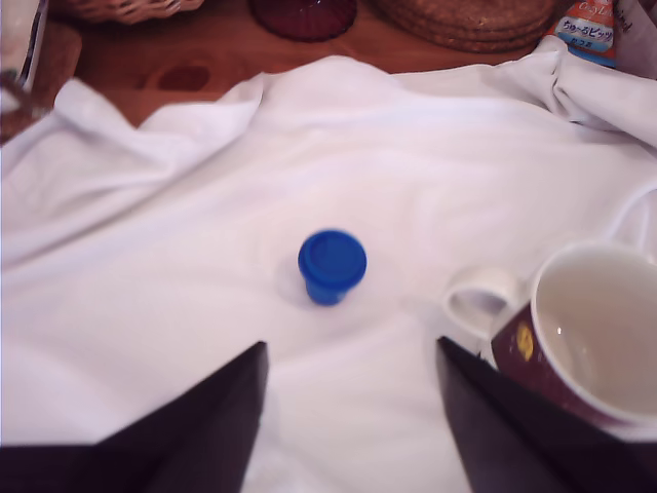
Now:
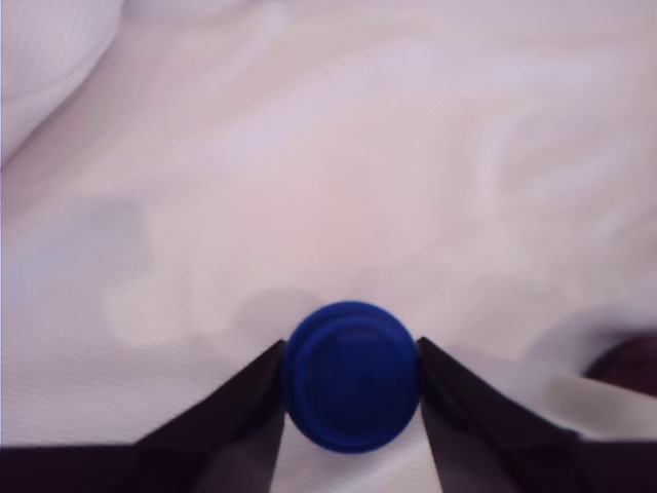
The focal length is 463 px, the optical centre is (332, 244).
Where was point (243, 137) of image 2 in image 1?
[298, 174]
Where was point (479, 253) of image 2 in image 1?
[434, 249]
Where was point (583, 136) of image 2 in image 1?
[502, 195]
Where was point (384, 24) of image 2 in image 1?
[382, 130]
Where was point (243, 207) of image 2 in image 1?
[293, 208]
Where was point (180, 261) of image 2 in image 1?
[254, 230]
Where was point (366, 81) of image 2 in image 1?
[370, 155]
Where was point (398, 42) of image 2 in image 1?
[390, 139]
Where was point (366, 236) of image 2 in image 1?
[364, 232]
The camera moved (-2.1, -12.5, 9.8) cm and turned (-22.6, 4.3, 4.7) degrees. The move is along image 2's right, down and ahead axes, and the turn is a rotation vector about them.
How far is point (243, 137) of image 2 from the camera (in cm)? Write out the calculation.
In image 1: (298, 174)
Lens distortion: small
With the camera's turn undone = (298, 174) rotated by (22.6, -4.3, -4.7) degrees = (239, -33)
Parallax in y = -33 - 137 = -170 px
Pixels from centre = -33 - 244 = -277 px
Depth = (focal length · move down - pixels from centre · move ahead) / parallax = (463 · (-12.5) - (-277) · 9.8) / (-170) = (-5787.5 - (-2714.6)) / (-170) = -3072.9 / (-170) = 18.1 cm
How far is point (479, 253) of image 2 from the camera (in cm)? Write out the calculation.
In image 1: (434, 249)
Lens distortion: small
With the camera's turn undone = (434, 249) rotated by (22.6, -4.3, -4.7) degrees = (397, 51)
Parallax in y = 51 - 253 = -202 px
Pixels from centre = 51 - 244 = -193 px
Depth = (focal length · move down - pixels from centre · move ahead) / parallax = (463 · (-12.5) - (-193) · 9.8) / (-202) = (-5787.5 - (-1891.4)) / (-202) = -3896.1 / (-202) = 19.3 cm
